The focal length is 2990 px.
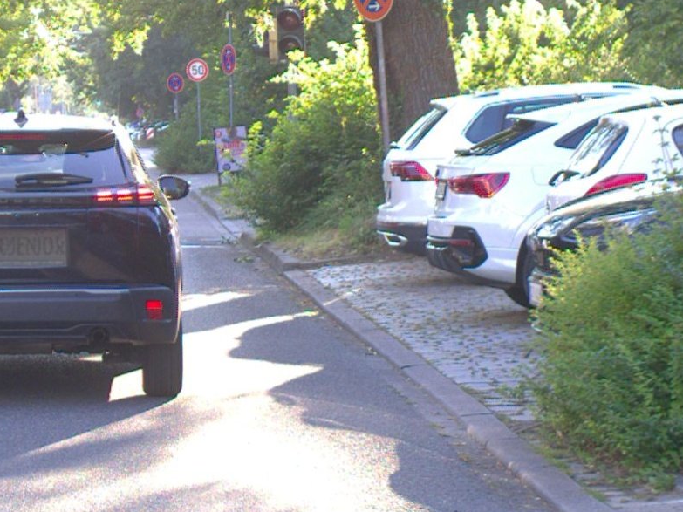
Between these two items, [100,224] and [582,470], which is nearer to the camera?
[582,470]

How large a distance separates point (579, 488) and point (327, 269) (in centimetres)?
1649

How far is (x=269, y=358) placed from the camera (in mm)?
19147

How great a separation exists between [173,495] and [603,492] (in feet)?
6.27

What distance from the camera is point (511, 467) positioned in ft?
45.7

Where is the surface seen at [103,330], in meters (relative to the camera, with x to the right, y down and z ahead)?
(-1.22, 0.38, 15.28)

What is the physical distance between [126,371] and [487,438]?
208 centimetres

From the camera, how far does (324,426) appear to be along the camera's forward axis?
14969mm

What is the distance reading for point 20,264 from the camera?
15.2 metres

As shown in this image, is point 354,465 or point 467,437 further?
point 467,437

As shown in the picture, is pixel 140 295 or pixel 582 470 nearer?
pixel 582 470

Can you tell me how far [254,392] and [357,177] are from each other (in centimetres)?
1862

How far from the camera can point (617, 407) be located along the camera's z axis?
44.0 feet

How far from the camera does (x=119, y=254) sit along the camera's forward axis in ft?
50.2

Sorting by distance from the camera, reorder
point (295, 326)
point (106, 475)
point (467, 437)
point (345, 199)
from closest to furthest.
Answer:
point (106, 475), point (467, 437), point (295, 326), point (345, 199)

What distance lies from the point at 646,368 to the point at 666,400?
17cm

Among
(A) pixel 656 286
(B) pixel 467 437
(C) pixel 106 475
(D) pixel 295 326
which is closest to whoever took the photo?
(C) pixel 106 475

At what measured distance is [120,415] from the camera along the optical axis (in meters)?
15.4

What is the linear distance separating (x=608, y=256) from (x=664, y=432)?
170cm

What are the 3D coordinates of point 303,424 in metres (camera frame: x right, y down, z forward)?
(-0.19, 0.84, 15.13)

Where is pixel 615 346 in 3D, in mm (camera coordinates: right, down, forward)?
(1239, 405, 13675)

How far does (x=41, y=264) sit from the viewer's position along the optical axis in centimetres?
1522

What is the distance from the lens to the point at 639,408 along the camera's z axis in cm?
1317
